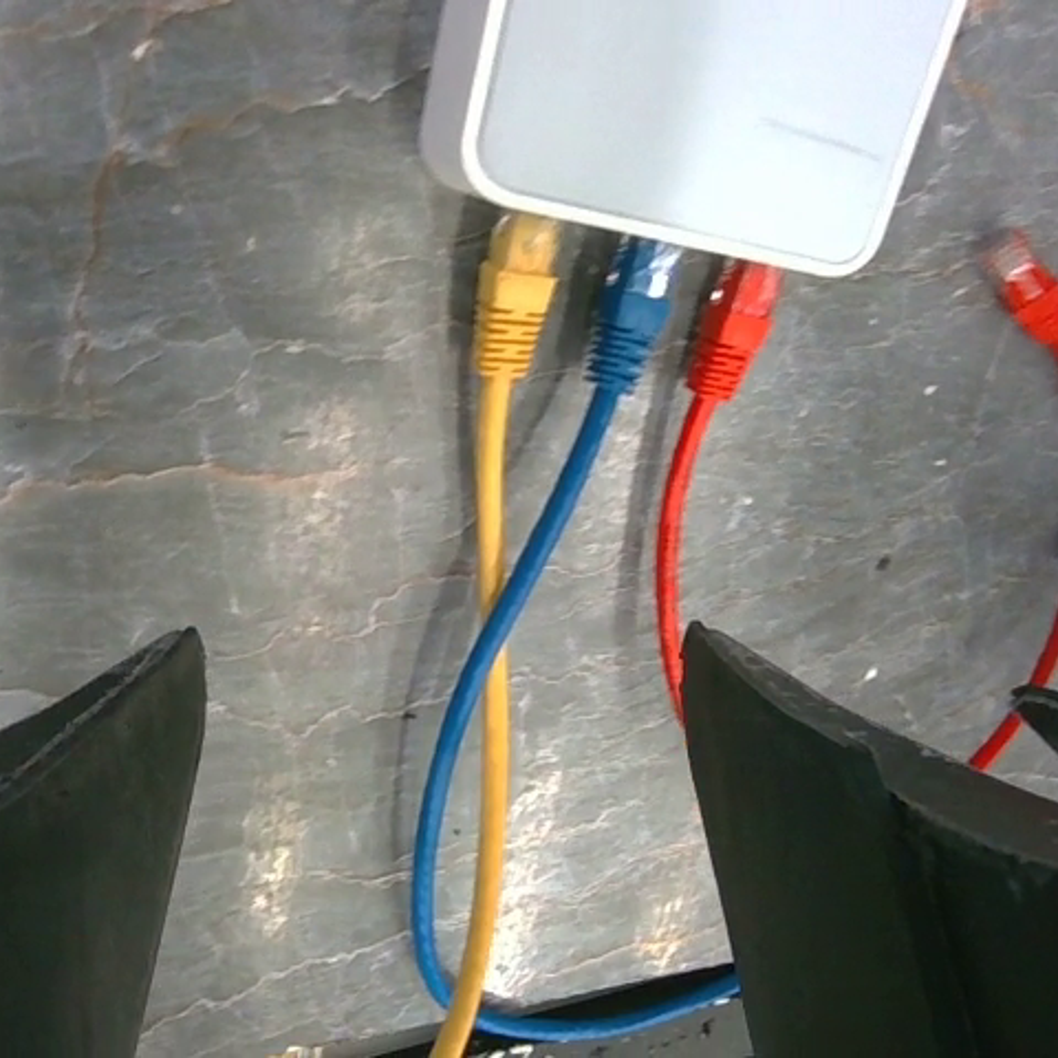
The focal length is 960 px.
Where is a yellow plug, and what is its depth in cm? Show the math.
Pixel: (521, 254)
Edge pixels: (478, 288), (547, 305)
Apparent size = sqrt((547 - 478)^2 + (305 - 288)^2) = 71 px
True size ≈ 1.4 cm
Depth = focal length * true size / apparent size = 960 * 1.4 / 71 = 18.9 cm
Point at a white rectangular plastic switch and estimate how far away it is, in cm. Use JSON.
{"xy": [697, 122], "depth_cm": 18.2}
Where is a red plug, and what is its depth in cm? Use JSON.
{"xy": [735, 318], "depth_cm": 21.4}
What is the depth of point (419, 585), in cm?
22.9
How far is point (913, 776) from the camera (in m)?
0.089
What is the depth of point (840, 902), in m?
0.089
